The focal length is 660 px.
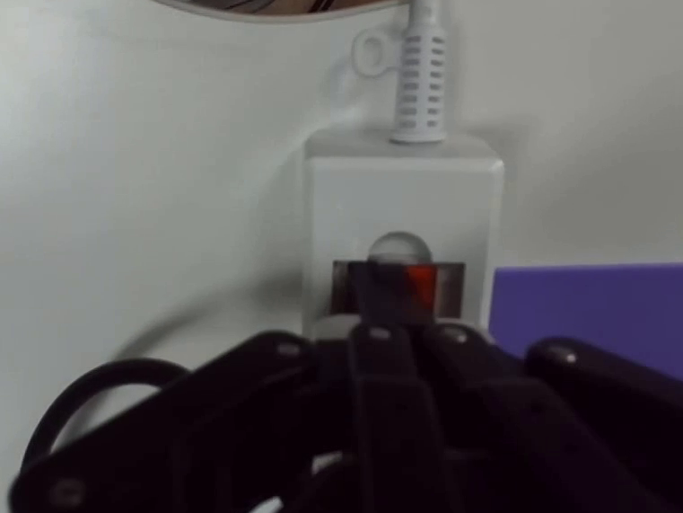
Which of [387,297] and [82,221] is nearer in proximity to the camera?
[387,297]

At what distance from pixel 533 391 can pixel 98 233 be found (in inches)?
5.66

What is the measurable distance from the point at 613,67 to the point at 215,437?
0.160 metres

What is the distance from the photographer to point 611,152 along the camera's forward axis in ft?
0.677

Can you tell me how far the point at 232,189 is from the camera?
199 mm

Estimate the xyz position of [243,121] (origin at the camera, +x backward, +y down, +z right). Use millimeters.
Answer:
(-192, -40, -29)

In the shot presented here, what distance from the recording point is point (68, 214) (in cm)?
19.8

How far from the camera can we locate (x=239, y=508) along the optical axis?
0.112m

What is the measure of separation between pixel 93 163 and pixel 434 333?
11.9 cm

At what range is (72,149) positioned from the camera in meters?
0.191

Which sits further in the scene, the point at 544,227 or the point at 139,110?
the point at 544,227

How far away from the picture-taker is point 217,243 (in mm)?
205

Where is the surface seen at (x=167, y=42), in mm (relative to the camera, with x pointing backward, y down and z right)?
(-183, -61, -50)

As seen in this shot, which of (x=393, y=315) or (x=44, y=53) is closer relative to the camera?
(x=393, y=315)

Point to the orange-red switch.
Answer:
(425, 288)

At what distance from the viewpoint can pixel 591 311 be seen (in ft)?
0.734

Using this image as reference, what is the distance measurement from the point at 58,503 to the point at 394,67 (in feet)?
0.446

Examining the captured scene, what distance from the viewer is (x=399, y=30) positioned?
0.180m
